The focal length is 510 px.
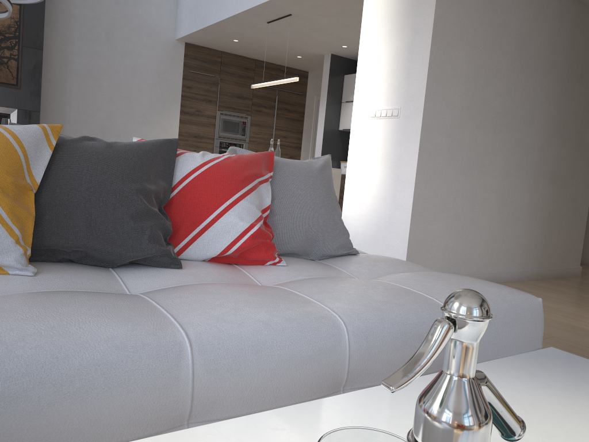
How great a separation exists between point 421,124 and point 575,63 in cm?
208

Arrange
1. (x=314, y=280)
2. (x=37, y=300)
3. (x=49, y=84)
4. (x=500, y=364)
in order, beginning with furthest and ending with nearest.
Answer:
(x=49, y=84) > (x=314, y=280) > (x=37, y=300) > (x=500, y=364)

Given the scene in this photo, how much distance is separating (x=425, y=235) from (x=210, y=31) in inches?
176

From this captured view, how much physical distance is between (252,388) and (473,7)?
3528 mm

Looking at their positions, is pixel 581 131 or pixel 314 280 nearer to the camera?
pixel 314 280

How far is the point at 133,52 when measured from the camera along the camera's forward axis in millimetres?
7031

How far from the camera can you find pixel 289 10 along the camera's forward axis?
553 cm

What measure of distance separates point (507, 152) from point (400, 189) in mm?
1127

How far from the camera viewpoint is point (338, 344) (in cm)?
123

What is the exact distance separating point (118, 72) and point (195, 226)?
603cm

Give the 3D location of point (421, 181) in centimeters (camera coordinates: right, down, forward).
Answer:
(90, -28, 364)

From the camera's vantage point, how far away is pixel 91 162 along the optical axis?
1524 mm

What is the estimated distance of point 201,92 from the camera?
7.67m

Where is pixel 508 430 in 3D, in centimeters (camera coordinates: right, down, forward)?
(11, 10, 25)

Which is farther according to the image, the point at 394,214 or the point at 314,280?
the point at 394,214

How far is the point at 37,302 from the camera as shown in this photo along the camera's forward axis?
1.07 metres

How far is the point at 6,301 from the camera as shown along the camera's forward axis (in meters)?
1.07

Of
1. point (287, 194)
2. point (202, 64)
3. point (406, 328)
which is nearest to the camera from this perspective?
point (406, 328)

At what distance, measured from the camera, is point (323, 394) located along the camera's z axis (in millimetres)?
1221

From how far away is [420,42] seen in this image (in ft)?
11.8

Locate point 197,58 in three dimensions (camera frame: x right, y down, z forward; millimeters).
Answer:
(-1438, -2410, 7566)

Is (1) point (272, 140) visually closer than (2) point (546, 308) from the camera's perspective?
No

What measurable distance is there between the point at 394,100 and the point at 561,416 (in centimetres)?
329
